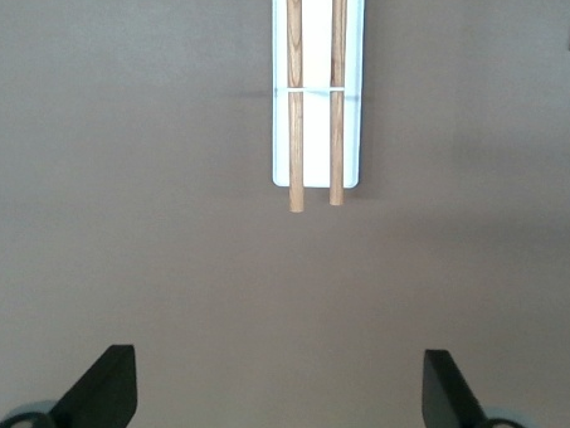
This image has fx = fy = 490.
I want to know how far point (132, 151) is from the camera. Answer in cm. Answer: 62.9 centimeters
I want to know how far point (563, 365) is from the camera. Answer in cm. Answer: 64.0 centimeters
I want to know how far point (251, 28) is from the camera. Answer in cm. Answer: 57.5 centimeters
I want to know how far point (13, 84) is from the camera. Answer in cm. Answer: 62.4 centimeters
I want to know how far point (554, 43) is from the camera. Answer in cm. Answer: 54.1 centimeters
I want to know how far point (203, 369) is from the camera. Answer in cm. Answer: 69.9 centimeters
